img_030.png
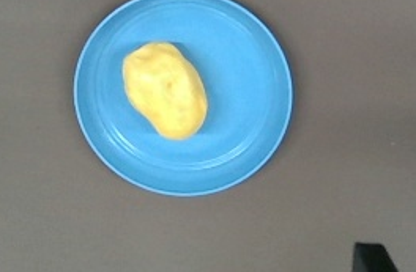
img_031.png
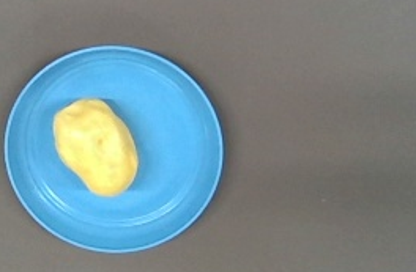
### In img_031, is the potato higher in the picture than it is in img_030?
no

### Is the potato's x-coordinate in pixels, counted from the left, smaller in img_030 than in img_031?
no

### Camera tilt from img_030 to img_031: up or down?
up

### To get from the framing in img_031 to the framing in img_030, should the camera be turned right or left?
left

